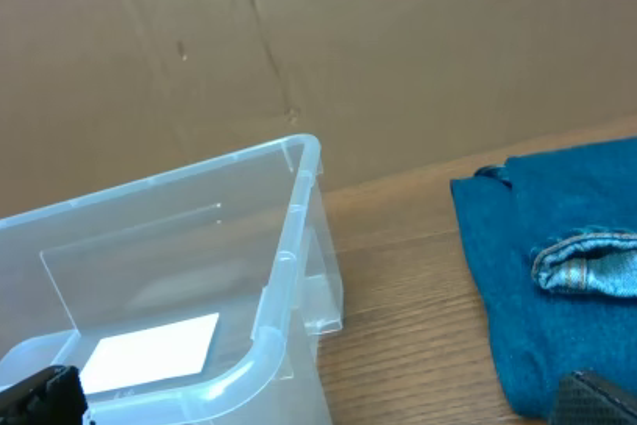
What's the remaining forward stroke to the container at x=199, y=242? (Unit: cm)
Approx. 33.5 centimetres.
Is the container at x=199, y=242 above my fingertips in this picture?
Yes.
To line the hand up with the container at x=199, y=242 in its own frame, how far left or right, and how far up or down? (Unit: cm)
The gripper should go 11.0 centimetres to the left and 14.9 centimetres down.
